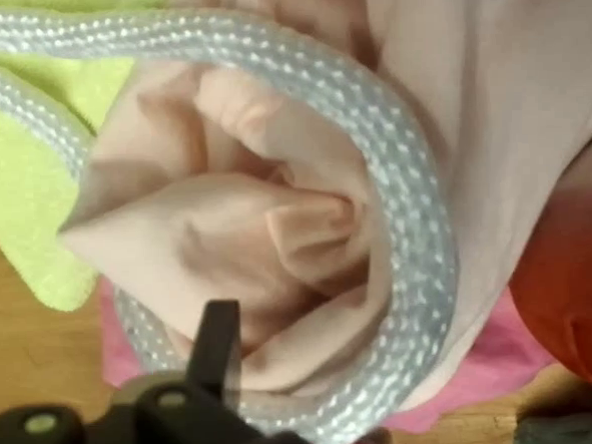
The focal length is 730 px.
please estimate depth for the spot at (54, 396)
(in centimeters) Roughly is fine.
~43 cm.
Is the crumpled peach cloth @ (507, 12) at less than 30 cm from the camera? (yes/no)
Yes.
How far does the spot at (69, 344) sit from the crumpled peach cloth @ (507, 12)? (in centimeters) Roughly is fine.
~31 cm.
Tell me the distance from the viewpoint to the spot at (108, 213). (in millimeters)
~190 mm.
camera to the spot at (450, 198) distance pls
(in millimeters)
~166 mm.
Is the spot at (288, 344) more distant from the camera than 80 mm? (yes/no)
Yes.
